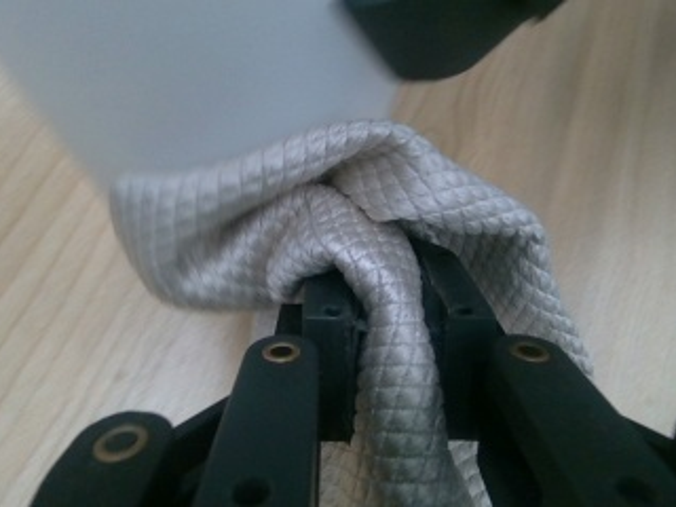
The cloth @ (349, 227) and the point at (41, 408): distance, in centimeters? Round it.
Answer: 11
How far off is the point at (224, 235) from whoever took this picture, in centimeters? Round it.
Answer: 10
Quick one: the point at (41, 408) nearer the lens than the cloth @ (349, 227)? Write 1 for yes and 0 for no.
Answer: 0
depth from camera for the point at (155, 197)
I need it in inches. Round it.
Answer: 3
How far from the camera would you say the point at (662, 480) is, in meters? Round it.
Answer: 0.05
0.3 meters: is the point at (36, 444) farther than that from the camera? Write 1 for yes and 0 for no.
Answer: 0
